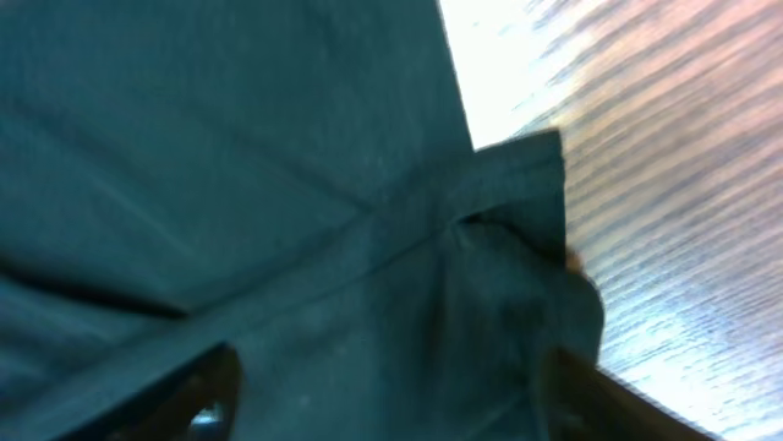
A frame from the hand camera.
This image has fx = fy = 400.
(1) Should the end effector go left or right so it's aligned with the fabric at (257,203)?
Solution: Left
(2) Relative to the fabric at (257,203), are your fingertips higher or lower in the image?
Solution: Lower
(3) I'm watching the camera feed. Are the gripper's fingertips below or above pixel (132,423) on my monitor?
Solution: Above
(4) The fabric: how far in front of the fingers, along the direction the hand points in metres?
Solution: 0.100 m
